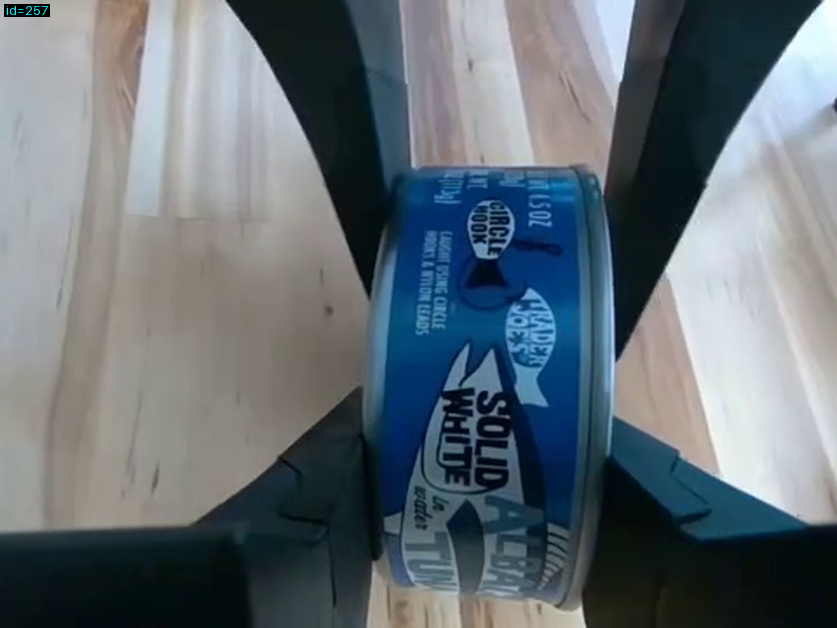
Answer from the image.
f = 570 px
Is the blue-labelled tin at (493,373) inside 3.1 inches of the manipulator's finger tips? Yep
